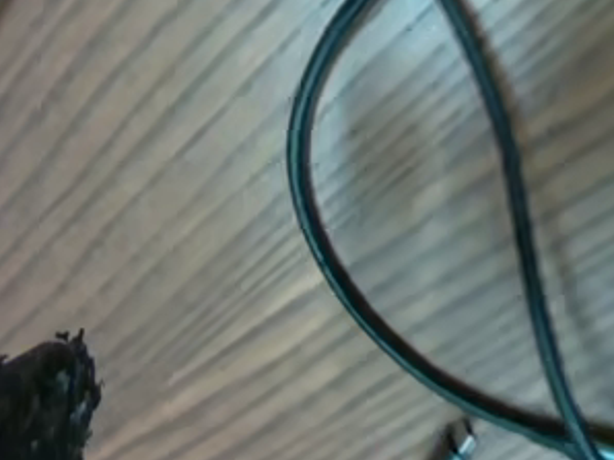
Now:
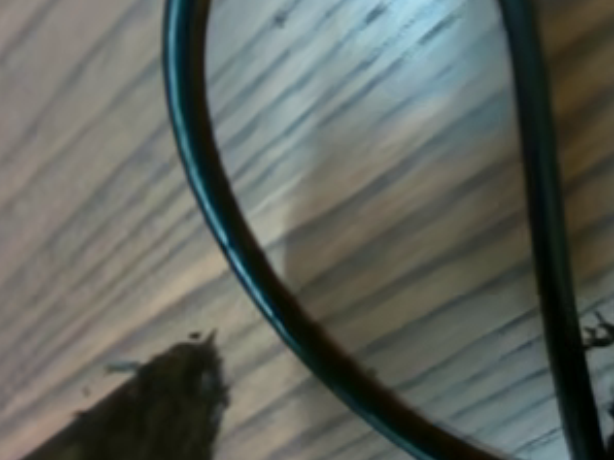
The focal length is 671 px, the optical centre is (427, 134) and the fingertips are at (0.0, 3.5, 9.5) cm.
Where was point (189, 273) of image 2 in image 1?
[297, 284]
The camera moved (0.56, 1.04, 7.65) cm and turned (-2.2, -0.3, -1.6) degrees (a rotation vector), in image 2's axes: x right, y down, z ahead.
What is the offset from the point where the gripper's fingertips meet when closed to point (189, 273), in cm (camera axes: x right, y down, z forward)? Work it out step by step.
Match in image 1: (297, 284)
Lens distortion: small
Without the rotation = (297, 284) rotated by (2.2, 0.3, 1.6) degrees = (298, 253)
Disparity in x = 298 − 189 = 109 px
Pixels from centre = 298 − 427 = -129 px
Depth = (focal length × move right − pixels from centre × move ahead) ÷ disparity = (671 × 0.56 − (-129) × 7.65) ÷ 109 = (375.76 − (-986.85)) ÷ 109 = 1362.61 ÷ 109 = 12.5 cm
Right of the camera = (x − centre x) × depth ÷ focal length = (189 − 427) × 12.5 ÷ 671 = -4.4 cm
Down from the camera = (y − centre y) × depth ÷ focal length = (273 − 134) × 12.5 ÷ 671 = 2.6 cm
Offset = (right, down, depth) − fingertips = (-4.4, 2.6, 12.5) − (0.0, 3.5, 9.5) = (-4.4, -0.9, 3.0) cm
Between the fingers? no
